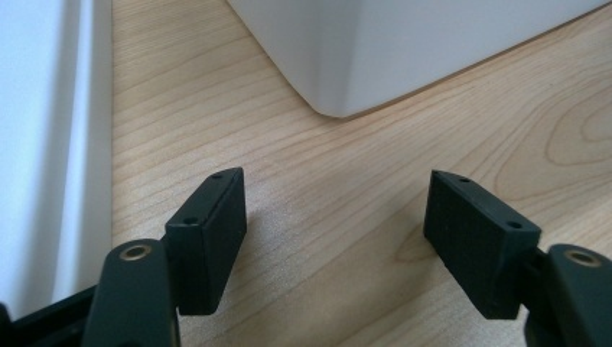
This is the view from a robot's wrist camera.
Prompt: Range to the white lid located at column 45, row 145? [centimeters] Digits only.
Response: 9.3

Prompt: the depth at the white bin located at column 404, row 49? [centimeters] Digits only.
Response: 10.5

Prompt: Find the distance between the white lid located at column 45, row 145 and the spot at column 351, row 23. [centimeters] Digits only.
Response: 9.7

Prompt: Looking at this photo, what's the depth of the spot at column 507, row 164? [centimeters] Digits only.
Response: 12.2

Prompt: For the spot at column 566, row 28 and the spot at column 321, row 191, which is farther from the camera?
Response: spot at column 566, row 28

